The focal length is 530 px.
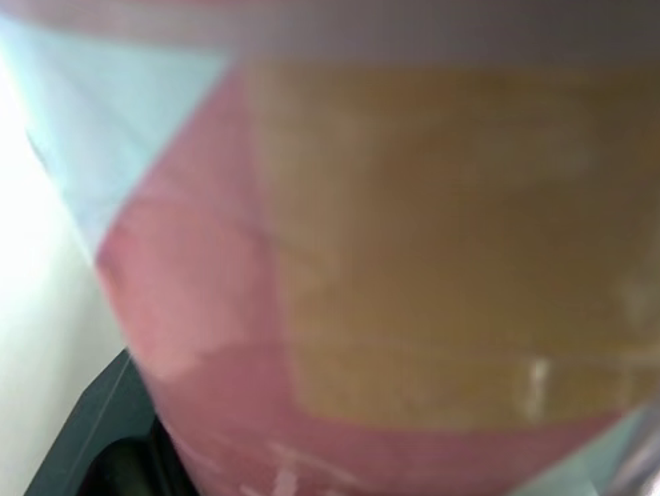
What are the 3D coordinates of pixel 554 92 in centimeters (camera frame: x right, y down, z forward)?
(1.9, -1.3, 4.4)

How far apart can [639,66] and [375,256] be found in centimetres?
3.1

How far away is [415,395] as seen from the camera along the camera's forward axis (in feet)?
0.143

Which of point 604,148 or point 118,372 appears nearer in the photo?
point 604,148

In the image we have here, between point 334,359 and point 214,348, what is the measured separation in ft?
0.038

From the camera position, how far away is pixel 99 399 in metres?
0.068

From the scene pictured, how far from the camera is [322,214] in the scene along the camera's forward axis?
0.043 m

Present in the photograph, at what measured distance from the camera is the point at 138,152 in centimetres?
5.0

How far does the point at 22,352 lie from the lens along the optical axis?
14.7 cm

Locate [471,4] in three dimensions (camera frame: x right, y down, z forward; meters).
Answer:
(0.012, -0.020, 0.042)

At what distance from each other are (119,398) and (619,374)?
57 millimetres

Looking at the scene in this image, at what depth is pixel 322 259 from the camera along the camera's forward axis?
0.142 ft

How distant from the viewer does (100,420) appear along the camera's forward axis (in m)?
0.065

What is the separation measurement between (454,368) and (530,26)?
30 mm

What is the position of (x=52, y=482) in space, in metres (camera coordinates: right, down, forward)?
(-0.030, 0.025, 0.059)

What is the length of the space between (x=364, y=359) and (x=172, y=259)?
0.020 m

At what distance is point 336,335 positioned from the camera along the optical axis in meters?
0.044

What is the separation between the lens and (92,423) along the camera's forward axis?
0.214 ft

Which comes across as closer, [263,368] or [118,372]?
[263,368]
